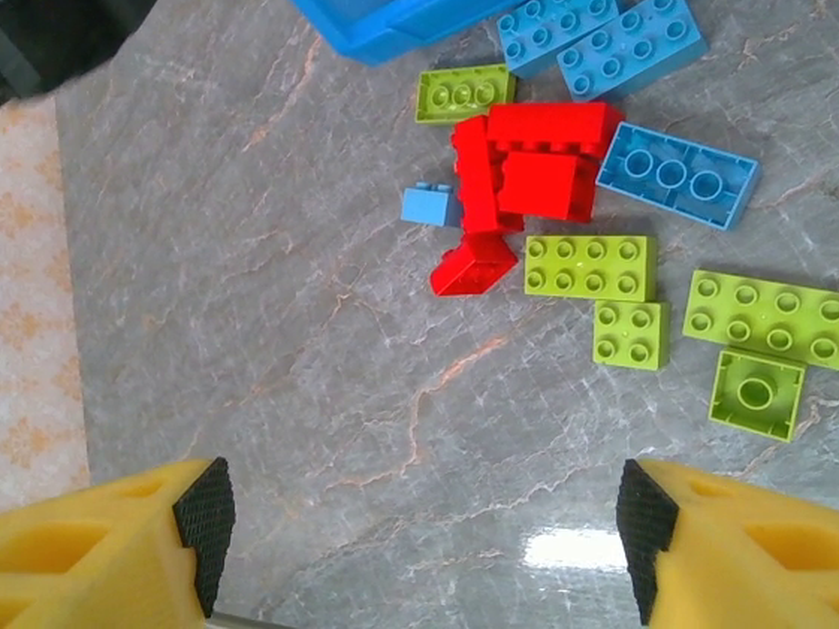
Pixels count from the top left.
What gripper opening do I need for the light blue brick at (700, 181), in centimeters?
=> Somewhere near 3.1 cm.
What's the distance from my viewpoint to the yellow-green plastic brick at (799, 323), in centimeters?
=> The depth is 24.6 cm.
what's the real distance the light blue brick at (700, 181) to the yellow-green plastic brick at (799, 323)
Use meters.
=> approx 0.073 m
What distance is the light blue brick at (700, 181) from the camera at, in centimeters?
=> It's roughly 26.1 cm from the lens.
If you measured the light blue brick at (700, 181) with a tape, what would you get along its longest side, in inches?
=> My estimate is 2.6 in.
